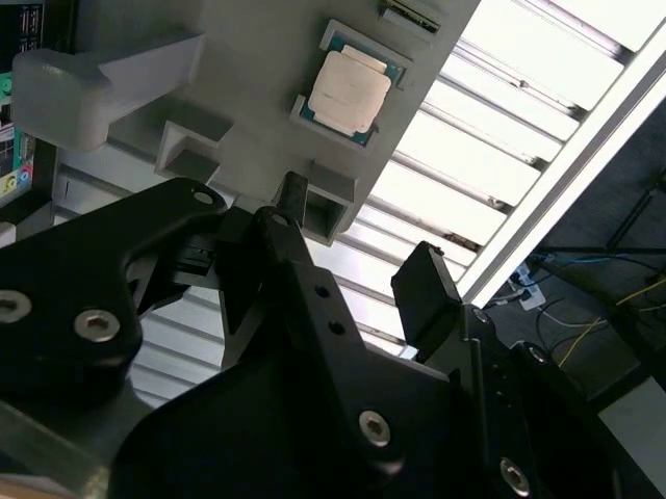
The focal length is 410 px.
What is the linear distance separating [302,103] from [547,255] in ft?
3.877

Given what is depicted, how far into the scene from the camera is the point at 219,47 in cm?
25.7

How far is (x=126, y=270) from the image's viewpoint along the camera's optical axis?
7.6 centimetres

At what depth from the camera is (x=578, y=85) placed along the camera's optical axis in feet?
0.875

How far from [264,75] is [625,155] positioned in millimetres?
1206

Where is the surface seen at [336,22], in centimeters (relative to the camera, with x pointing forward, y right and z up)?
(23.6, 0.3, 13.0)

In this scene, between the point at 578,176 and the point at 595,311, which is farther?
the point at 595,311

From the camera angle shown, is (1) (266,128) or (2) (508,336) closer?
(1) (266,128)

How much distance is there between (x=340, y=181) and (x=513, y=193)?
0.431ft

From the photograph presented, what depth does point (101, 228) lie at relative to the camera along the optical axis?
0.263 feet

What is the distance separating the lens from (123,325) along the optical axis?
0.210ft

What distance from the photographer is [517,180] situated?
0.991 ft

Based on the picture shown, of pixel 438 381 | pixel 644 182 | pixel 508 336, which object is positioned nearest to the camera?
pixel 438 381

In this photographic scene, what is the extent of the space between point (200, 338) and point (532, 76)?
0.355 meters

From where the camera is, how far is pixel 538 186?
0.303 meters

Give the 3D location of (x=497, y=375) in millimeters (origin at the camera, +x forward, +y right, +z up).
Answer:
(91, 37, -28)

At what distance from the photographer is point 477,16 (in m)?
0.248

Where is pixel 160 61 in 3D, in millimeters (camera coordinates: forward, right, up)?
(208, -87, 95)

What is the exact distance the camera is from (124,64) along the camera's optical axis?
0.558ft

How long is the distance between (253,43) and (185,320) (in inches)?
10.09

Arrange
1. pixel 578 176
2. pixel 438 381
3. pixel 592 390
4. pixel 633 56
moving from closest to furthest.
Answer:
pixel 438 381, pixel 633 56, pixel 578 176, pixel 592 390

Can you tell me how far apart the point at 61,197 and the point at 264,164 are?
0.171 meters
